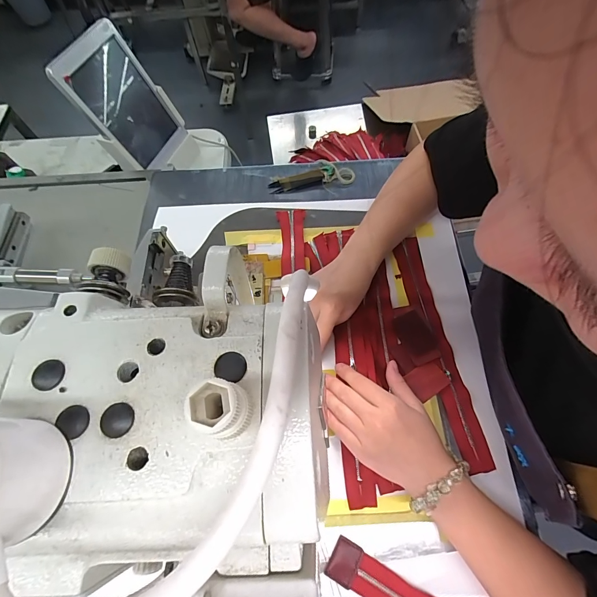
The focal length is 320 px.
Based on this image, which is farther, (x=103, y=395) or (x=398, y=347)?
(x=398, y=347)

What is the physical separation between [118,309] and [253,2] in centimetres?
203.2

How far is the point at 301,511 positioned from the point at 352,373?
9.04 inches

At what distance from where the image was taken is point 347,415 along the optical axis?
31.7cm

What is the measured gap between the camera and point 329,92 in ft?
6.039

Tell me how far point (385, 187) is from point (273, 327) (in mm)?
362

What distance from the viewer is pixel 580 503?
0.682ft

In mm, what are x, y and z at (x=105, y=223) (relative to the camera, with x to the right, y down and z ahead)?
(-313, -122, 523)

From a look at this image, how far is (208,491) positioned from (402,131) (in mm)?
957

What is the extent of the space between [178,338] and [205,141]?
0.703 m

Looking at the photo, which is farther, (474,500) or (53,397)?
(474,500)

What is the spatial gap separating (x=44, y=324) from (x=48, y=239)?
44.2cm

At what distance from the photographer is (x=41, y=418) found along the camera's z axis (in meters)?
0.121

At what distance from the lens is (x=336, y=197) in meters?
0.493

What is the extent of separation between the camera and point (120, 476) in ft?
0.370

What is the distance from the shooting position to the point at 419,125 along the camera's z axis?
2.660ft

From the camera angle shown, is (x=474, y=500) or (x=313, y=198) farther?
(x=313, y=198)

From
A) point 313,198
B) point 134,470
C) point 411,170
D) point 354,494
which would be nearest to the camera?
point 134,470

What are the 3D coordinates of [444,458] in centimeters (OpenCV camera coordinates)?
(13.5, 14.7, 29.7)

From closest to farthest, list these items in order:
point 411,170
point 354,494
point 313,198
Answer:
point 354,494
point 411,170
point 313,198

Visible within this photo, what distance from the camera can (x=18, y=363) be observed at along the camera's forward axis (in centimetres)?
13.1

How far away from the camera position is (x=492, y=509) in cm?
28.1

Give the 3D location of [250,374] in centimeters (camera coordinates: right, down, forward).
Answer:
(-1.9, 3.0, 12.5)
